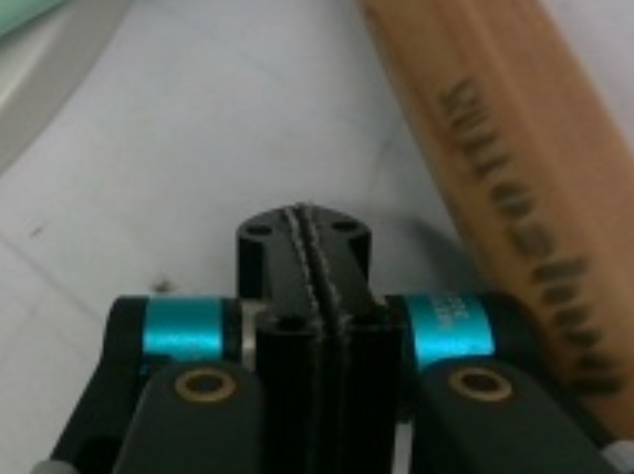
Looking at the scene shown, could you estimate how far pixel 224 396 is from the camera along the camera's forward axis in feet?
0.215

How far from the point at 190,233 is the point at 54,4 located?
4.3 cm

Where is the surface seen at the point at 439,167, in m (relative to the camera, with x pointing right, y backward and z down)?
(0.016, -0.102, -0.010)

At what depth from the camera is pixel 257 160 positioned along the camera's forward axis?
11.3cm

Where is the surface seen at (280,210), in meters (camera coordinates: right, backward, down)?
(-0.006, -0.110, -0.004)

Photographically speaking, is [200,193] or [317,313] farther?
[200,193]

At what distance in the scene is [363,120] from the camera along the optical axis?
0.110 meters

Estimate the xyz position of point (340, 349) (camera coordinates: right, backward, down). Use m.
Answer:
(0.002, -0.073, 0.011)

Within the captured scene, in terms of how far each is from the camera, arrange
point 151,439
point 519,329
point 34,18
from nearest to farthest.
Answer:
point 151,439 → point 519,329 → point 34,18

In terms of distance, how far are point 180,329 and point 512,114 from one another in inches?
1.91

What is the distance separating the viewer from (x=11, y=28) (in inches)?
4.23

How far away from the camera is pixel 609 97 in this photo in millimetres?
102

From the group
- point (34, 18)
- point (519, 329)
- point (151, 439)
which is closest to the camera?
point (151, 439)

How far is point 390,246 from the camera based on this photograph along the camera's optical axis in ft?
0.353

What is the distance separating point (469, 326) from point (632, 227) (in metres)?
0.029

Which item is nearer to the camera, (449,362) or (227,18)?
(449,362)

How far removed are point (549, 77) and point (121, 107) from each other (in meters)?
0.067

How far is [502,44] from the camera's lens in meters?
0.095

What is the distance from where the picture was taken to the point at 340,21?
11.2cm

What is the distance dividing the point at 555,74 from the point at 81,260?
7.8 centimetres

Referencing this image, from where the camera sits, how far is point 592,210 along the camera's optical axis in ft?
0.301

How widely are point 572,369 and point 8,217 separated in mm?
95
